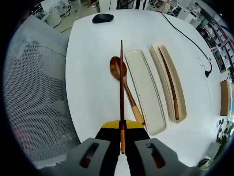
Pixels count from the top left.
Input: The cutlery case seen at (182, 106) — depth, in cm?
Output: about 16.2 cm
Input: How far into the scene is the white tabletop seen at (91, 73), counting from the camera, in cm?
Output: about 19.8 cm
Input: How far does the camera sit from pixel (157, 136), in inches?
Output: about 6.3 in
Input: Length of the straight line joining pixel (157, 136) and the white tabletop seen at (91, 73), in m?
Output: about 0.250 m
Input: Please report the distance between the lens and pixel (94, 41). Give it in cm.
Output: about 22.7 cm
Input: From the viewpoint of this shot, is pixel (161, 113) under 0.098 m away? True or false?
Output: false
